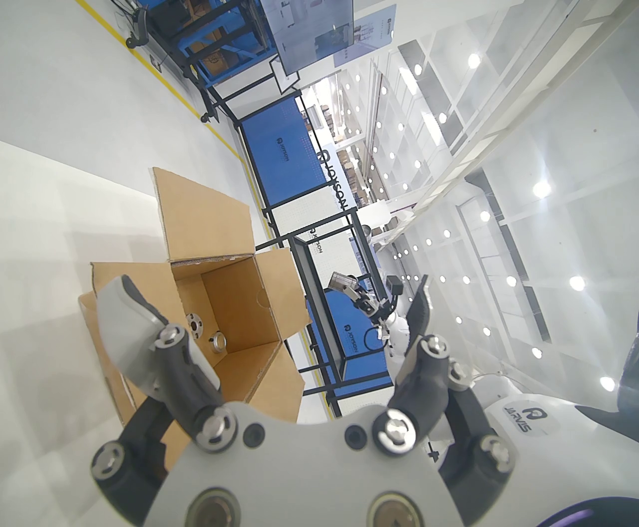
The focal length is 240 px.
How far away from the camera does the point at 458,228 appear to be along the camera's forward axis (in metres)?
5.24

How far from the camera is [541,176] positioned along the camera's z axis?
357.3 centimetres

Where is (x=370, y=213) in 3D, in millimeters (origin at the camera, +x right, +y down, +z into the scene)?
(1446, -1207, 5288)

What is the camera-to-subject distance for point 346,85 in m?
4.88

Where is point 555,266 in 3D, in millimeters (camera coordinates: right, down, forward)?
(4133, -26, 3692)

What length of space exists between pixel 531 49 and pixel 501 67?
42.8cm

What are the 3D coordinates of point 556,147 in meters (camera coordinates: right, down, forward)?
(3.775, -1.806, 3.261)

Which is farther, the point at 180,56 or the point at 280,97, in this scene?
the point at 280,97

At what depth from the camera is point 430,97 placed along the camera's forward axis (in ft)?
13.90

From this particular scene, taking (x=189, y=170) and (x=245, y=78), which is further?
(x=245, y=78)

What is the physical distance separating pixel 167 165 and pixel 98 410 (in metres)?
1.81

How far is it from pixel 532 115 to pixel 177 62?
5064 millimetres

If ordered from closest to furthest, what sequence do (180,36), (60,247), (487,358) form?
(60,247) → (180,36) → (487,358)

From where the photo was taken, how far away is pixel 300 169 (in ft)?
10.94

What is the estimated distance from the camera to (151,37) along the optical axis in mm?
1890

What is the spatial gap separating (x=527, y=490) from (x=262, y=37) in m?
3.16

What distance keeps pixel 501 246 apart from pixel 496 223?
443mm

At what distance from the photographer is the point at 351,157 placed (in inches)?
225.89

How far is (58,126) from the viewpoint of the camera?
96.4 centimetres

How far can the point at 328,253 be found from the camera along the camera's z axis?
11.050 feet

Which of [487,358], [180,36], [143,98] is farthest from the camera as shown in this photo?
[487,358]

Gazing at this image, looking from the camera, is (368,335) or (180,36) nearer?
(180,36)

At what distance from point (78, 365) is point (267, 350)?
1.125 ft
